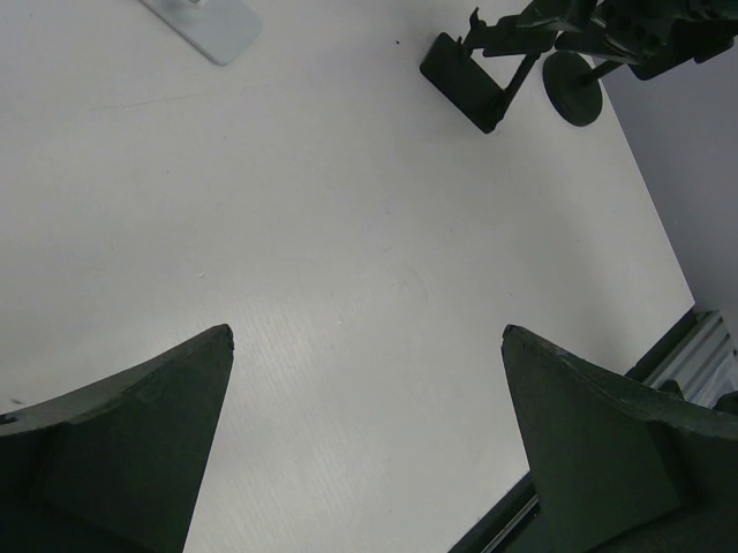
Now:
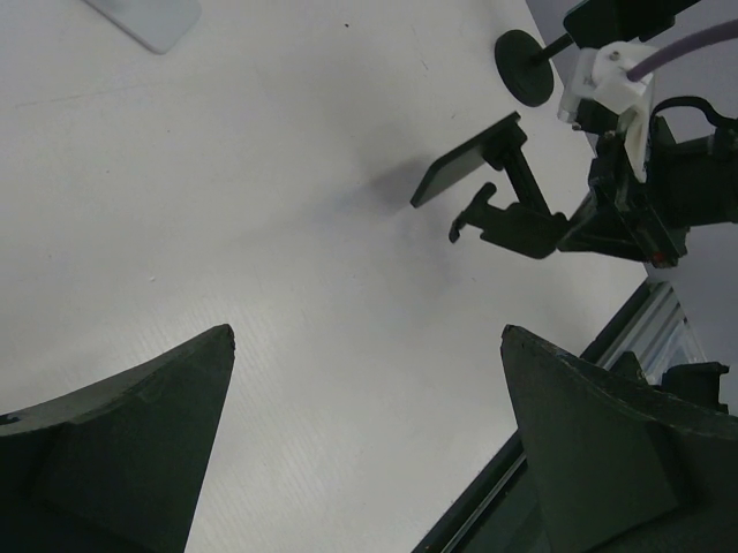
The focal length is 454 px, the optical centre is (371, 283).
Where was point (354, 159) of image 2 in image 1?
[398, 171]
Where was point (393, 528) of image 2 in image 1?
[418, 538]
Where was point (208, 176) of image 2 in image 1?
[258, 181]
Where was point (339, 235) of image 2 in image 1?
[380, 244]
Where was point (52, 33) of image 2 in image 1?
[129, 46]
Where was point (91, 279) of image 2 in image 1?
[146, 271]
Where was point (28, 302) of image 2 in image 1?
[89, 289]
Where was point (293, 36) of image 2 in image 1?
[346, 51]
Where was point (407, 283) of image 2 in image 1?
[444, 295]
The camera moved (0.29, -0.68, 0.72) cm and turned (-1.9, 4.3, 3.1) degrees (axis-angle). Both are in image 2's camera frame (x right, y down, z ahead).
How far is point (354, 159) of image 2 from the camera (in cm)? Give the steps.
Match in image 1: (398, 171)
Lens distortion: small
Without the rotation = (398, 171) rotated by (1.9, -4.3, -3.1) degrees = (357, 155)
Shift in y = 155 − 159 = -4 px, too small to triangulate
Depth by eye ≈ 44.4 cm
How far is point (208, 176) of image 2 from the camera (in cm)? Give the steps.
Match in image 1: (258, 181)
Lens distortion: small
Without the rotation = (258, 181) rotated by (1.9, -4.3, -3.1) degrees = (214, 170)
Shift in x = 214 − 208 = 6 px, too small to triangulate
Depth by eye ≈ 35.8 cm
